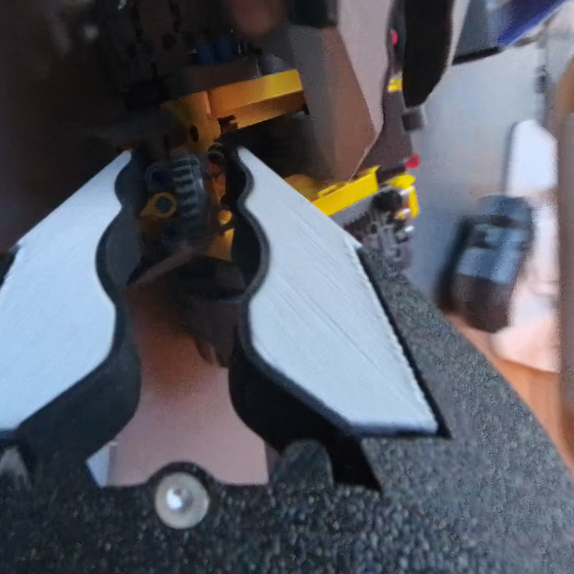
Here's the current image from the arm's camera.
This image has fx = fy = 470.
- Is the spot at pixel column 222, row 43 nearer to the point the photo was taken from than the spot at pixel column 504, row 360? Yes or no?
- Yes
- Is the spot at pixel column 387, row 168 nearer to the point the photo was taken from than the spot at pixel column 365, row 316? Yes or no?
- No
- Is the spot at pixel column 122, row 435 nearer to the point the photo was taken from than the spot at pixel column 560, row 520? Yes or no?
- No
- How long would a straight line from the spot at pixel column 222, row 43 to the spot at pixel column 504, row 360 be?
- 420 millimeters
